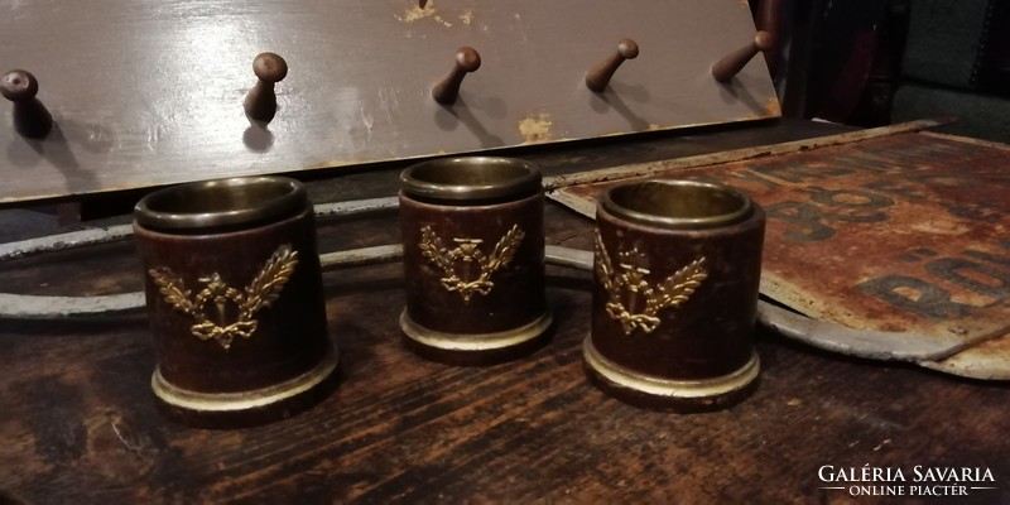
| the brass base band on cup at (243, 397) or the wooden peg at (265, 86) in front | The brass base band on cup |
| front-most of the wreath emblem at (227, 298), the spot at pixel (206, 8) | The wreath emblem at (227, 298) |
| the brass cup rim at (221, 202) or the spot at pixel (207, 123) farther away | The spot at pixel (207, 123) |
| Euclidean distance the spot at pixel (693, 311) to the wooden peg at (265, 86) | 34 cm |
